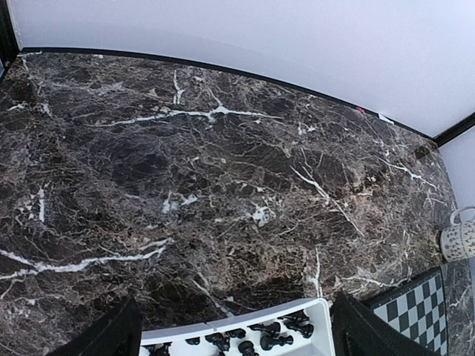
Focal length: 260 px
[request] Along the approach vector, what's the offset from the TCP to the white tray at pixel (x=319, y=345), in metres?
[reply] Around 0.087 metres
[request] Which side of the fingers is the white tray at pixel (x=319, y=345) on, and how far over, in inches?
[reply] Right by 4.1 inches
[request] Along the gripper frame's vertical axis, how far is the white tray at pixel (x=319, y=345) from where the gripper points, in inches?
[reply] Down by 7.9 inches
